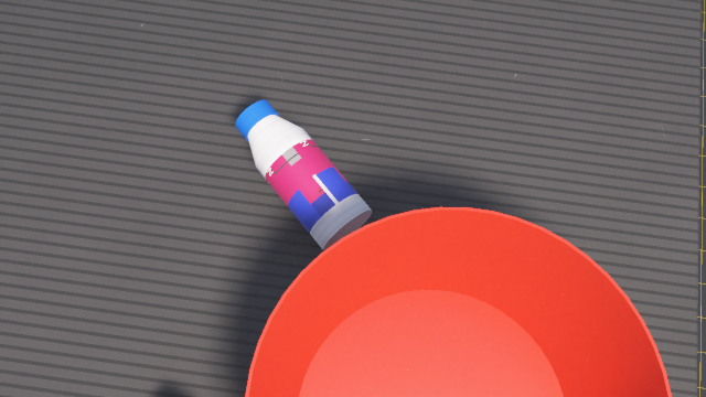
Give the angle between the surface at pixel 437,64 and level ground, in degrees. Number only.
0
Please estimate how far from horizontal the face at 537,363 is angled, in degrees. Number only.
0
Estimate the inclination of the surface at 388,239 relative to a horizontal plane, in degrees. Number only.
86
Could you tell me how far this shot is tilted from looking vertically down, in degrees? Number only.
18
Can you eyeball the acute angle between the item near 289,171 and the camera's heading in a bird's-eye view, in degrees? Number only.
43
